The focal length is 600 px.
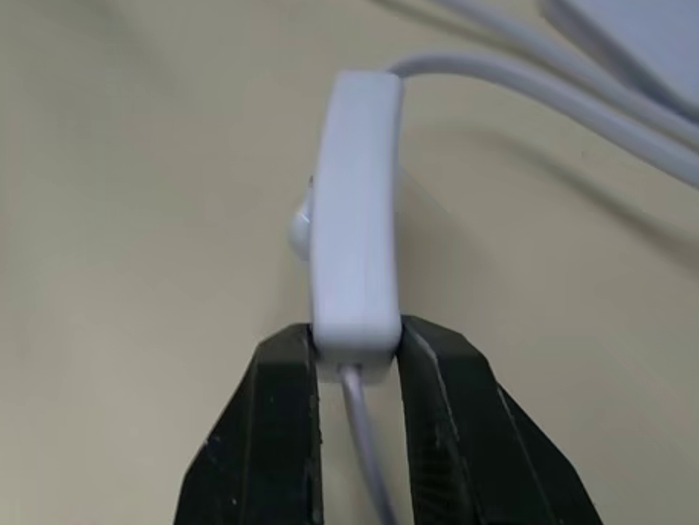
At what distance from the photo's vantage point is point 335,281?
0.092 m

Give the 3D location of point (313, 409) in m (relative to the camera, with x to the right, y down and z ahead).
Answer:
(-0.004, 0.018, 0.071)

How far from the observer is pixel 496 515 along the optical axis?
62 millimetres

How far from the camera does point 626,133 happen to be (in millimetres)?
156

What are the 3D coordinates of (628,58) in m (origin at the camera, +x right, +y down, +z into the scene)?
(0.071, -0.052, 0.162)

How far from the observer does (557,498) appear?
65mm

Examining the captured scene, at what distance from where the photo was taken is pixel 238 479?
63mm

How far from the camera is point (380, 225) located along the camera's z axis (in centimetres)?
9.7

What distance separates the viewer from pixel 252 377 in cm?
7.6

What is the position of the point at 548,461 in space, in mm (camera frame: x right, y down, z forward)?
(22, 22, 68)

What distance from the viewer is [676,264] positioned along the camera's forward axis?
144 millimetres

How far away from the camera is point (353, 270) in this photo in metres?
0.093
